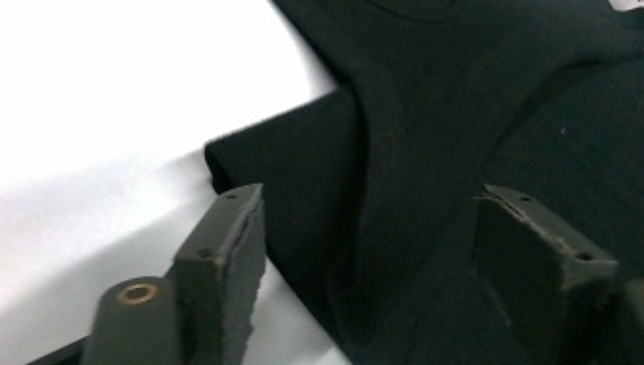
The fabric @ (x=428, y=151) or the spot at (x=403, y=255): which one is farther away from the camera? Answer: the fabric @ (x=428, y=151)
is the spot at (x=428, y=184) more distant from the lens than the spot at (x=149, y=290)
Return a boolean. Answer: true
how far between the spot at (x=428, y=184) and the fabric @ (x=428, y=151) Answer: 1.7 cm
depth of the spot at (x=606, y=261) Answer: 6.6 cm
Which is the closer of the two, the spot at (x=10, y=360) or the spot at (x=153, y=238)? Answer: the spot at (x=10, y=360)
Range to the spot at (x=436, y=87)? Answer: 20.6 cm
